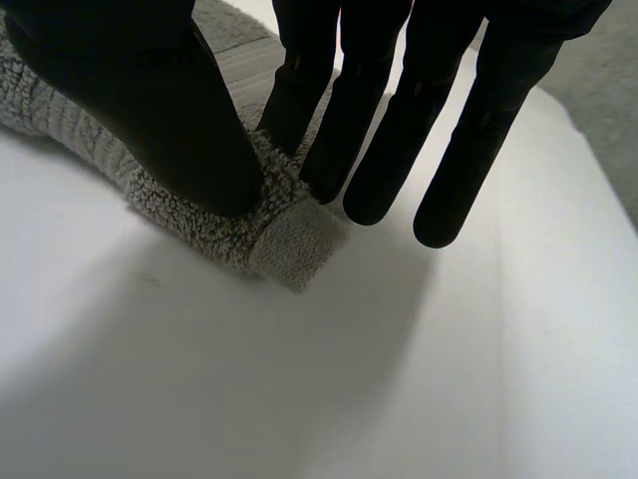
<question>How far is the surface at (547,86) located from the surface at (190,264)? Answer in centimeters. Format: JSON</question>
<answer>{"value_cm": 67.3}</answer>
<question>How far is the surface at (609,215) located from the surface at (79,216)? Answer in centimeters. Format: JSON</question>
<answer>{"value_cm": 35.7}</answer>
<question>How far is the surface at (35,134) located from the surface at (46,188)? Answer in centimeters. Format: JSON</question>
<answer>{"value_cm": 2.3}</answer>
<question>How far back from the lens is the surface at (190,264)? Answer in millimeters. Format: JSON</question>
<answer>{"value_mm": 124}</answer>
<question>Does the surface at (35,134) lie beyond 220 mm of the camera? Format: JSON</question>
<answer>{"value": false}</answer>
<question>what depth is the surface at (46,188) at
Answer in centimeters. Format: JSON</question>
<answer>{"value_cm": 12.3}</answer>
